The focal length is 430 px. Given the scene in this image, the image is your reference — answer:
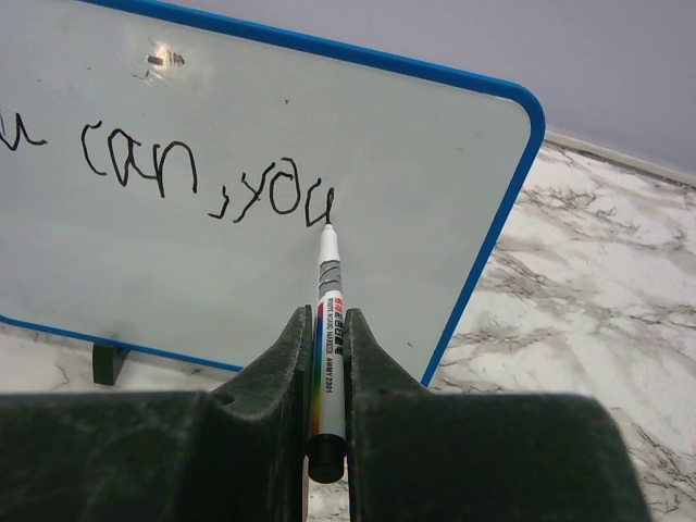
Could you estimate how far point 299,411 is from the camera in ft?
0.281

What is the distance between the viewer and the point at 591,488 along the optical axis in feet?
0.098

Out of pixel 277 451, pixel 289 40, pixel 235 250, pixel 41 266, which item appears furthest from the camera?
pixel 41 266

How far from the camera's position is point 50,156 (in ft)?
0.685

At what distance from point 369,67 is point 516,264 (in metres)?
0.292

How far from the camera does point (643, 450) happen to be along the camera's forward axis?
317 mm

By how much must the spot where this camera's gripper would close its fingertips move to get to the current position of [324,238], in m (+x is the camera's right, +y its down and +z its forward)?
(-0.006, -0.031, 0.044)

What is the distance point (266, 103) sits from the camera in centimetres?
18.3

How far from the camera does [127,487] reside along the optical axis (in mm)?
31

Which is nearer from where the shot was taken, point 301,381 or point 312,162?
point 301,381

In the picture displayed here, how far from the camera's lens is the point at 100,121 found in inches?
7.70

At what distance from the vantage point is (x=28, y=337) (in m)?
0.296

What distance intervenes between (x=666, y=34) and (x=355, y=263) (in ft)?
1.564

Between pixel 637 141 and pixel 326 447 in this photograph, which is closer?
pixel 326 447

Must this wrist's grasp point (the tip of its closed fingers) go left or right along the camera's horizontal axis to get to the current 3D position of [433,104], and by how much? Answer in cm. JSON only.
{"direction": "right", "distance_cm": 4.0}

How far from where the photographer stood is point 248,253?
231 millimetres

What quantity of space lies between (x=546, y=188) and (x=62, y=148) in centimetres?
45.9

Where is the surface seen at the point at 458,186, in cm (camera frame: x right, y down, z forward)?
(4.9, -3.6, 19.5)

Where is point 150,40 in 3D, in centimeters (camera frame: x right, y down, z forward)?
(-8.2, -9.2, 17.3)

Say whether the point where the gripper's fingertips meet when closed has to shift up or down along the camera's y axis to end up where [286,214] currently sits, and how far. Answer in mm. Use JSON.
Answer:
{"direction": "up", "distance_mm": 44}

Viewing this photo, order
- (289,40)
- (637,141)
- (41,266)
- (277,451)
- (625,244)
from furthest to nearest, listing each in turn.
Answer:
(637,141), (625,244), (41,266), (289,40), (277,451)

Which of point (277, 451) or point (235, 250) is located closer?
point (277, 451)

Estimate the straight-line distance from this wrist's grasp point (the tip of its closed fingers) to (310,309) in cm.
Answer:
1.0

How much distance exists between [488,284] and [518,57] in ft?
1.017

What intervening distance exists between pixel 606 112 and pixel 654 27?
102 millimetres

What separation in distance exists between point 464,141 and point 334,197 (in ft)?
0.212

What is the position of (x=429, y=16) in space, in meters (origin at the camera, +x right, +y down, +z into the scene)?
(0.094, -0.299, 0.511)
